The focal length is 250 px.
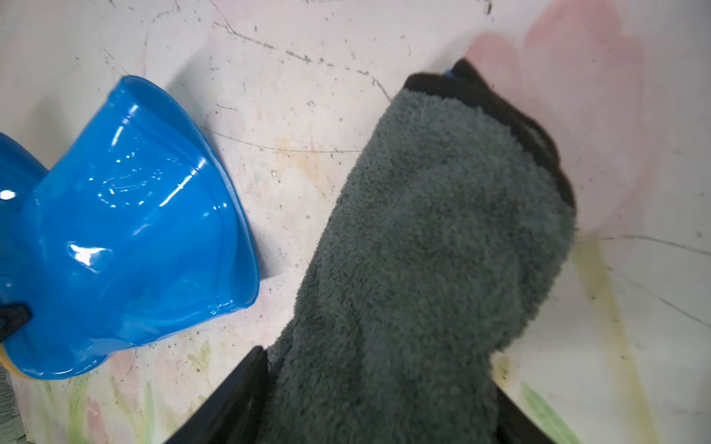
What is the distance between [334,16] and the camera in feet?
0.484

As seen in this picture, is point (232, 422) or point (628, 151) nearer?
point (232, 422)

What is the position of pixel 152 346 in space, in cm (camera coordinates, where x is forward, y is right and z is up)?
(25.4, -20.3, -12.2)

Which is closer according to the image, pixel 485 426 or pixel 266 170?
pixel 485 426

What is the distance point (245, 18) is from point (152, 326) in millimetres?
228

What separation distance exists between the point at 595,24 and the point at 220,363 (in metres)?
0.312

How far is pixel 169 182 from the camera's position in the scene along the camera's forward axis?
182mm

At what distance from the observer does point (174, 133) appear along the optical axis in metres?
0.169

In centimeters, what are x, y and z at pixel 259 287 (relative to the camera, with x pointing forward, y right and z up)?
(18.6, -6.9, -4.9)

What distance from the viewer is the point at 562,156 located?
0.372 ft

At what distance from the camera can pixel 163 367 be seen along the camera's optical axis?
0.250 m

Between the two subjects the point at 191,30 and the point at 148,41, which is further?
the point at 148,41

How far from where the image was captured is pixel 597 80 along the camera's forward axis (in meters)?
0.107

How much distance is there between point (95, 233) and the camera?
19.0 cm

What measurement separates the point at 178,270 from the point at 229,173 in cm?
8.1

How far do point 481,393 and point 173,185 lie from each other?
0.701 ft

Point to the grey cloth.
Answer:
(423,250)

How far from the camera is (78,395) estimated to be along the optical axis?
332 mm
